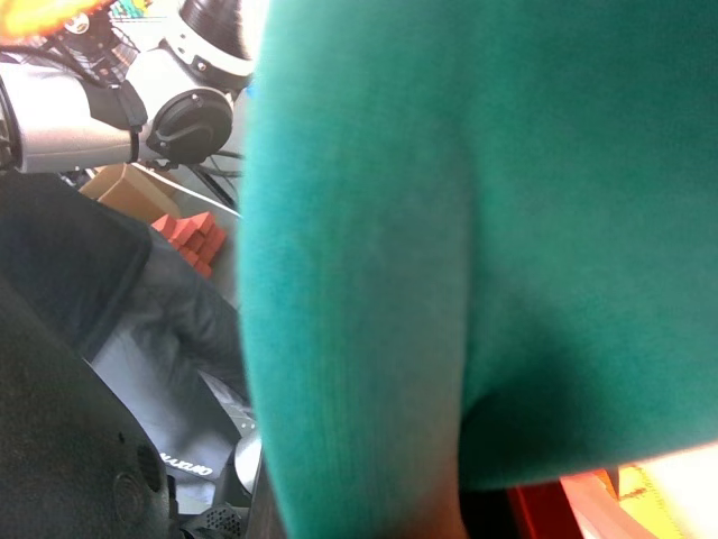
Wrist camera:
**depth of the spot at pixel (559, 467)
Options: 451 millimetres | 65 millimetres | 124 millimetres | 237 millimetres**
65 millimetres

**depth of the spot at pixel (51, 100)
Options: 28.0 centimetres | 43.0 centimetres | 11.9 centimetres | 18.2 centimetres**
28.0 centimetres

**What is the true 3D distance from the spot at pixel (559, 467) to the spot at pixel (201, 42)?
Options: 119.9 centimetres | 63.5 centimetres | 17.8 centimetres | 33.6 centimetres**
33.6 centimetres

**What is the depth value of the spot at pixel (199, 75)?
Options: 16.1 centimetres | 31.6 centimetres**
31.6 centimetres

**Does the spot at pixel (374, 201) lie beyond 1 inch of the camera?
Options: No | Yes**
Yes

